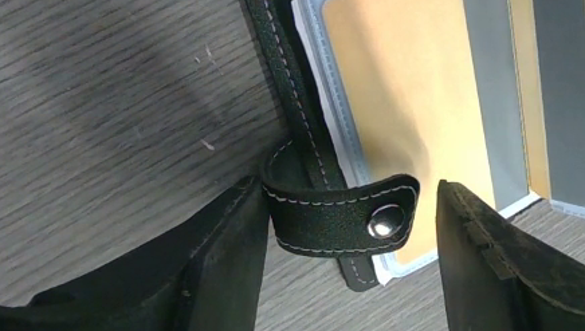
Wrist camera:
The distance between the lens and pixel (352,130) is 0.142 meters.
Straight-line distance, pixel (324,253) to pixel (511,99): 0.067 meters.
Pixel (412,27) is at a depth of 0.133 meters.
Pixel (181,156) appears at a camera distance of 0.143 meters.
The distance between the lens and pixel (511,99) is 0.154 meters.
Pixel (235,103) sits 0.140 meters from the camera.
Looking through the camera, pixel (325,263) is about 0.177 meters away.
